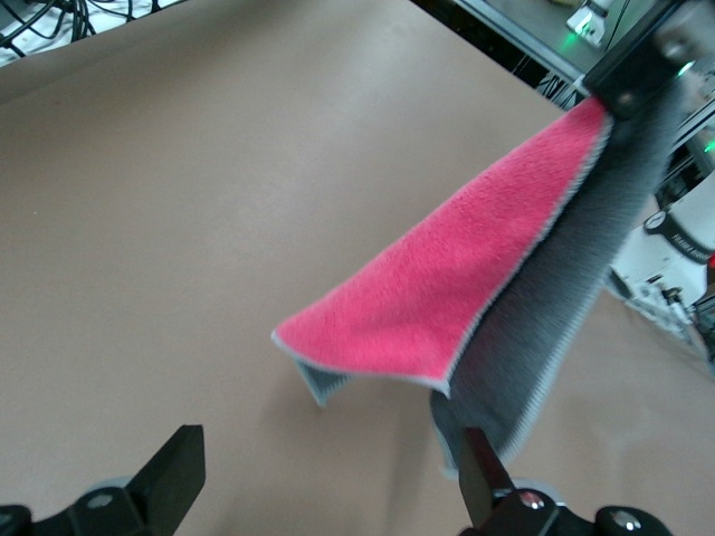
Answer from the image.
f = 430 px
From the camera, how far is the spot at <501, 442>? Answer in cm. 23.1 centimetres from the camera.
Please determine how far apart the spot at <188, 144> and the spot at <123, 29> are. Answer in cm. 24.3 centimetres or so.
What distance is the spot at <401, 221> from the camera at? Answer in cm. 66.2 centimetres or so.
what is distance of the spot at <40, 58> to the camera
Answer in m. Maybe 0.529 metres.
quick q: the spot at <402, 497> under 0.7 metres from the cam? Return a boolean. true
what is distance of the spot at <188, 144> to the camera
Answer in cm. 55.6 centimetres, roughly.
